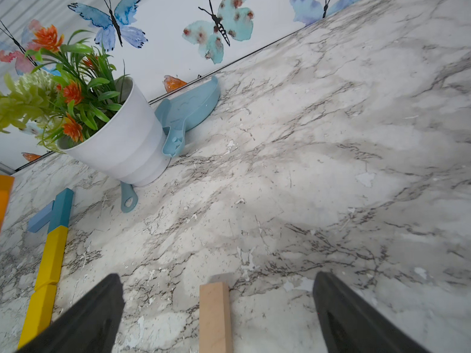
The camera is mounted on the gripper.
Is the tool tip left of the yellow block located at (51, 265)? True or false?
=> False.
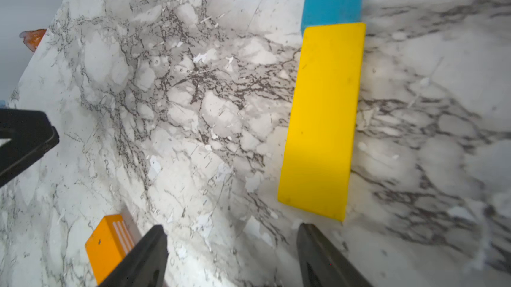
Is the tool tip left of the yellow block located at (316, 168)? True or false?
=> True.
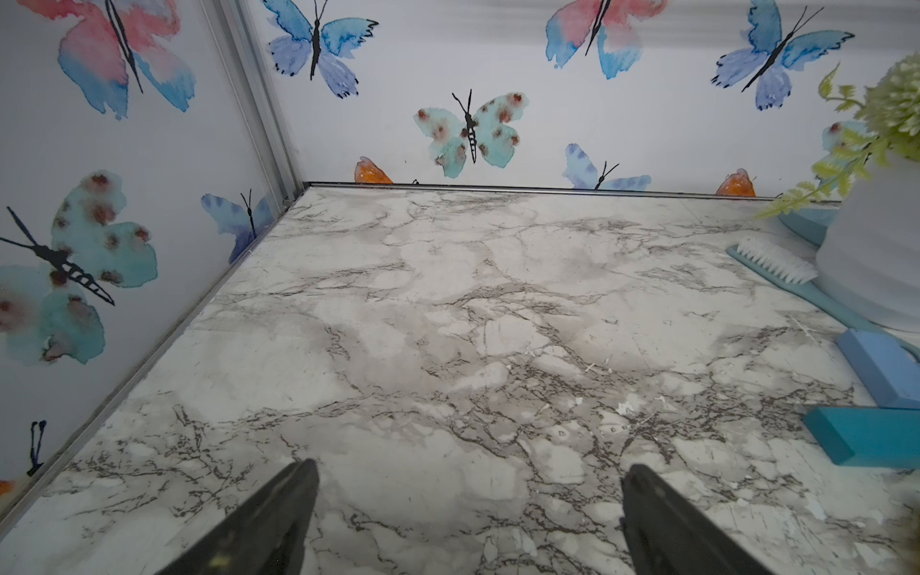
Is the tool tip left of the teal brush located at (784, 268)? True or false?
=> True.
